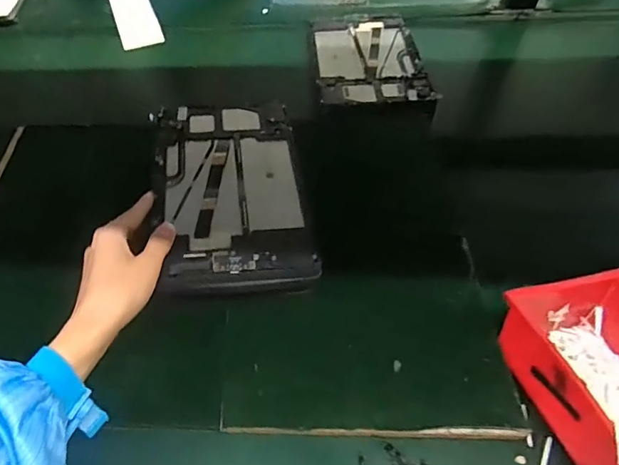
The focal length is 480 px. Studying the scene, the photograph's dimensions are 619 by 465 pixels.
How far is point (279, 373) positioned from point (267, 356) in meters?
0.018

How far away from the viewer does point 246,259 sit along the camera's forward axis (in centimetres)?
42.5

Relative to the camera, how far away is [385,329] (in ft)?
1.481

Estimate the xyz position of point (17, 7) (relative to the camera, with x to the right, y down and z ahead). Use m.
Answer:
(-0.546, -0.421, 0.827)

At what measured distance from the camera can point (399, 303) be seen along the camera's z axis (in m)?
0.466

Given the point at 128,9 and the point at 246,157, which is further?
the point at 128,9

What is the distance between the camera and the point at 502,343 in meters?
0.446

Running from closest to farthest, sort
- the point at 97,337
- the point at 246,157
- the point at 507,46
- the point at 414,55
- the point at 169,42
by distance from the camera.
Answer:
the point at 97,337 → the point at 246,157 → the point at 414,55 → the point at 169,42 → the point at 507,46

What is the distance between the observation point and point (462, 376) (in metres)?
0.425

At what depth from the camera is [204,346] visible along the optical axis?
42.0cm

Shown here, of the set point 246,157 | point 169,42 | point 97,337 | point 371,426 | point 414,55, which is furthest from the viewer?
point 169,42

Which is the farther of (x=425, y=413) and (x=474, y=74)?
(x=474, y=74)

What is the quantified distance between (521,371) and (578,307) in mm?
84

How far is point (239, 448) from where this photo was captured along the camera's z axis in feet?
1.247

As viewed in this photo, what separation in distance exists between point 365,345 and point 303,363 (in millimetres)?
57

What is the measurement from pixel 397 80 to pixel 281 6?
0.294 meters

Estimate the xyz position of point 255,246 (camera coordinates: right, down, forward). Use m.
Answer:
(-0.051, 0.012, 0.435)

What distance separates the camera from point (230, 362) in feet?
1.378

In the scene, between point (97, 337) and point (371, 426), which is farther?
point (371, 426)

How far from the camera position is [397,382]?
423mm

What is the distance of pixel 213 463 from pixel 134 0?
2.636ft

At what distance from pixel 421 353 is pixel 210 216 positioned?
22.3 centimetres

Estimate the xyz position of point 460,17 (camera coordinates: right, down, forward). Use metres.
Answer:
(0.227, -0.334, 0.794)
